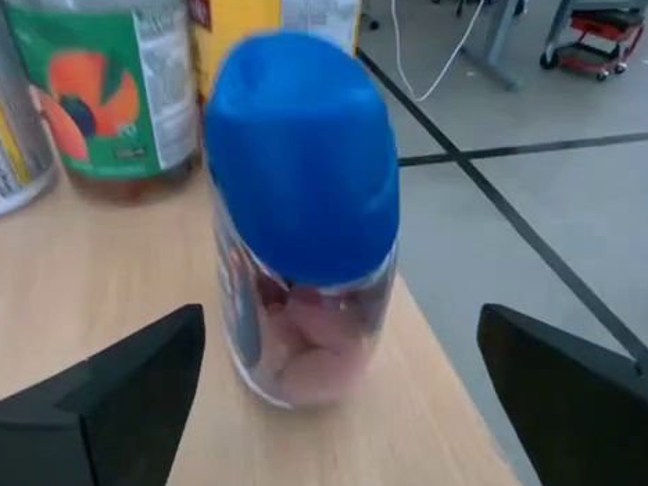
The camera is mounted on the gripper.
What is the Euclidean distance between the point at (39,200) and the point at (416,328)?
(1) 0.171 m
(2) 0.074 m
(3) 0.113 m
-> 1
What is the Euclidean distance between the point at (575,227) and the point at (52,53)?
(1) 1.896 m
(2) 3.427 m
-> 1
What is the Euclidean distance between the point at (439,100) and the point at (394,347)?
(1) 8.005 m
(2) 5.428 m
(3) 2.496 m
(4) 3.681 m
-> 3
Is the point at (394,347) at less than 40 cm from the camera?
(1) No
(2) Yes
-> 2
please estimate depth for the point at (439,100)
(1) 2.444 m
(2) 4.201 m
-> 1
